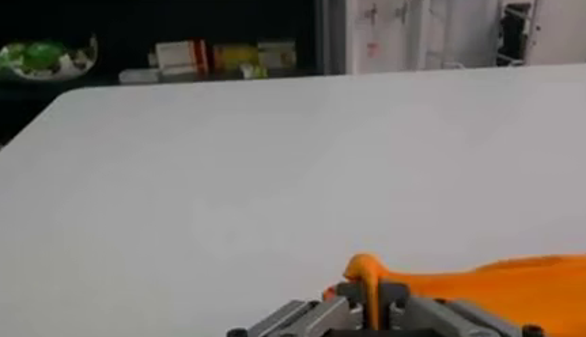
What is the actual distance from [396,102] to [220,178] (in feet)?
0.81

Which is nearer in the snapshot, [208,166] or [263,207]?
[263,207]

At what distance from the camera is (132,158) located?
45.1 cm

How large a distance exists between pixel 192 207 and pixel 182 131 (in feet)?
0.50

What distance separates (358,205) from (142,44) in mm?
1713

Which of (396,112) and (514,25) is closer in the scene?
(396,112)

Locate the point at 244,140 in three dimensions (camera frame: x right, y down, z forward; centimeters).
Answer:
(-4.8, -2.8, 47.0)

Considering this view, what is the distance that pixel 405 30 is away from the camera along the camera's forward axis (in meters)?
1.55

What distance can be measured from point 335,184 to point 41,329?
0.744ft

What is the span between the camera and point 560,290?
24.5 centimetres

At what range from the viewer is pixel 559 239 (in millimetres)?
298

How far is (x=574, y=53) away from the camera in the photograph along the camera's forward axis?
2.02 meters

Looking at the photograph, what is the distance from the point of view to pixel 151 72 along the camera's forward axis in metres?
1.75

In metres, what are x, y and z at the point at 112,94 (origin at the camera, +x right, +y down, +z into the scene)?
(-0.229, -0.094, 0.608)

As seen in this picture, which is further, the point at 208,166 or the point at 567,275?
the point at 208,166

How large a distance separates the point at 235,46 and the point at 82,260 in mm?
1591

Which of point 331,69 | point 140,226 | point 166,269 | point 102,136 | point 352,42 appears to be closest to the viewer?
point 166,269

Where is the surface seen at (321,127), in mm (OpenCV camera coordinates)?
(33, -45, 487)

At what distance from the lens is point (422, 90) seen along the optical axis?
566 mm

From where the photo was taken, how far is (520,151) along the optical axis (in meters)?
0.41

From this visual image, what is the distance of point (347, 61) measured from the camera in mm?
1575

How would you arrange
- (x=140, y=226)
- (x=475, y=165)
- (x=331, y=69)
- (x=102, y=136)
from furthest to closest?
(x=331, y=69) → (x=102, y=136) → (x=475, y=165) → (x=140, y=226)

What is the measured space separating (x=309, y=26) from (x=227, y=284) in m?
1.70
